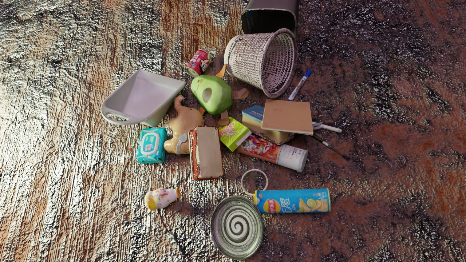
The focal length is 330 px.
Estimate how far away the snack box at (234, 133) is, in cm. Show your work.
Edges: (242, 123), (222, 143)
Real size across the line of sight ≈ 8.8 cm
Size in pixels = √((242 - 222)² + (143 - 123)²) = 28 px
Depth = focal length × real size / size in pixels = 330 × 8.8 / 28 = 103.7 cm
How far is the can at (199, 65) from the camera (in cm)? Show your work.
Edges: (207, 51), (190, 75)
Real size across the line of sight ≈ 11.1 cm
Size in pixels = √((207 - 190)² + (75 - 51)²) = 29 px
Depth = focal length × real size / size in pixels = 330 × 11.1 / 29 = 126.3 cm
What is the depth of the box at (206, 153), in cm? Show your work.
Edges: (201, 126), (208, 179)
Real size across the line of sight ≈ 16.9 cm
Size in pixels = √((208 - 201)² + (179 - 126)²) = 53 px
Depth = focal length × real size / size in pixels = 330 × 16.9 / 53 = 105.2 cm
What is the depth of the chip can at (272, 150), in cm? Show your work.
Edges: (242, 143), (305, 163)
Real size across the line of sight ≈ 21.0 cm
Size in pixels = √((305 - 242)² + (163 - 143)²) = 66 px
Depth = focal length × real size / size in pixels = 330 × 21.0 / 66 = 105.0 cm
